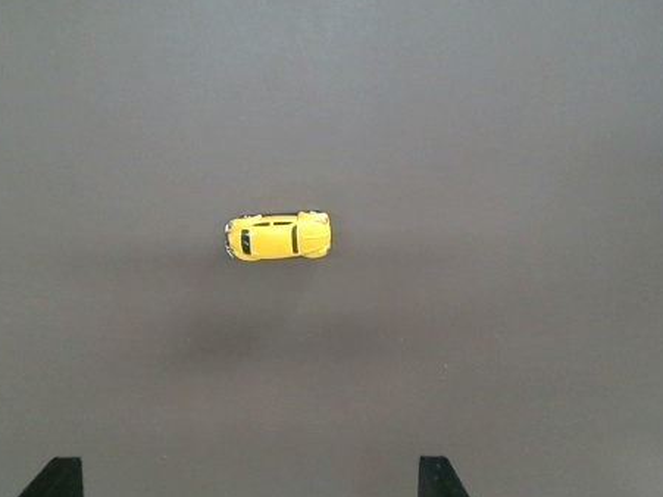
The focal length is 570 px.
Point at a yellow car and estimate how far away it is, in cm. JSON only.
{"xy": [256, 237], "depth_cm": 57.7}
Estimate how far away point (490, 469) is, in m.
0.676
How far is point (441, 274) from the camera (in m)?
0.618
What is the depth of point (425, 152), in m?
0.587
